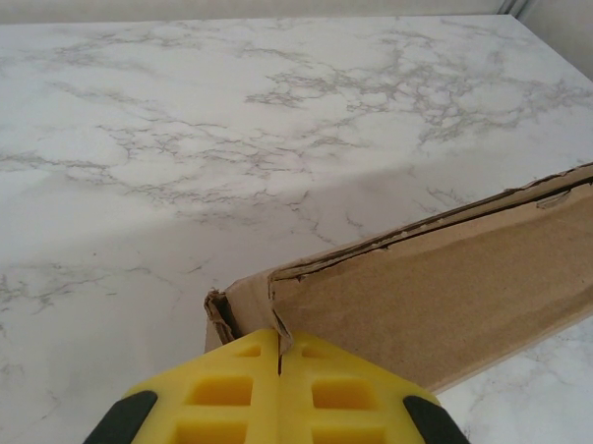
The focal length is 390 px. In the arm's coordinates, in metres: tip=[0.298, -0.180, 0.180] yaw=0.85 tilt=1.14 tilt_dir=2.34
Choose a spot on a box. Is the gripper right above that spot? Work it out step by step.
Box: at (434, 299)
Spot straight below the gripper: (230, 442)
Error right in the picture ≈ 0.050 m
Error up in the picture ≈ 0.024 m
Picture right, in the arm's axes = (cos(yaw), sin(yaw)) = (cos(0.85), sin(0.85)) = (0.660, 0.751)
Picture up, in the arm's axes = (-sin(yaw), cos(yaw)) = (-0.751, 0.660)
Move = error right × picture right + error up × picture up = 0.050 × (0.660, 0.751) + 0.024 × (-0.751, 0.660) = (0.015, 0.053) m
Goal = tip + move = (0.298, -0.180) + (0.015, 0.053) = (0.313, -0.127) m
Length of the move = √(0.015² + 0.053²) = 0.055 m
Lined up (within 0.02 m)? 0.055 ≥ 0.02, so no
